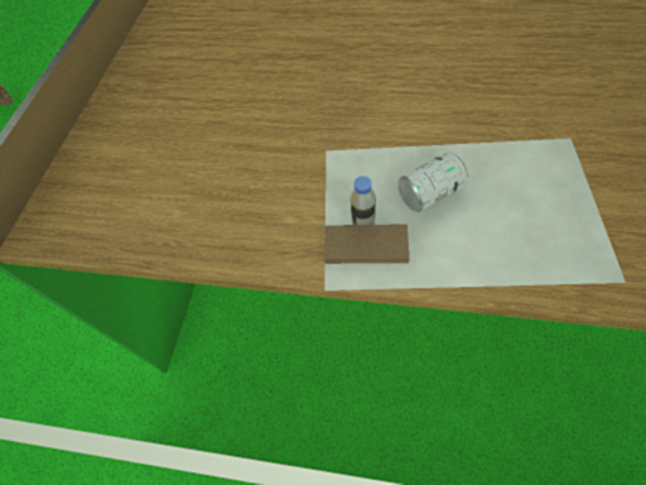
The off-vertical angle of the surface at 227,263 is 90°.
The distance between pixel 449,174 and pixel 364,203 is 170 mm.
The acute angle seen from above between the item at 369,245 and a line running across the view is 2°.
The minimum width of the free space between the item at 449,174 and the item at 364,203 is 63 mm.
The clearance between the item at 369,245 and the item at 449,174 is 34 mm.
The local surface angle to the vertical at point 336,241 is 90°.
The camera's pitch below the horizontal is 59°.
